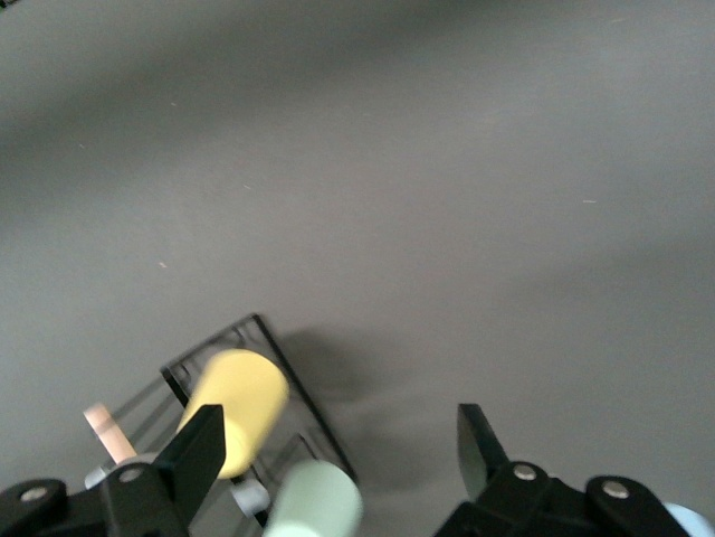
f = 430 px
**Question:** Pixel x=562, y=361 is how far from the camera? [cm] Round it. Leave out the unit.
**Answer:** 44

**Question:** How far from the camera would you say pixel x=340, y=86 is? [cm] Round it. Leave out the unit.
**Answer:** 42

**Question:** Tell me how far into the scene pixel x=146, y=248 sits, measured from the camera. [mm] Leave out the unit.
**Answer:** 468

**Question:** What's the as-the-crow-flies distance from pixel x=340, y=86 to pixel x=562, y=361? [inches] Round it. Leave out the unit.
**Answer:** 14

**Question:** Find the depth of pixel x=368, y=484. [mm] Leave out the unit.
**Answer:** 494

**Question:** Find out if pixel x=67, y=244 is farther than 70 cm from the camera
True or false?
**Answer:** false

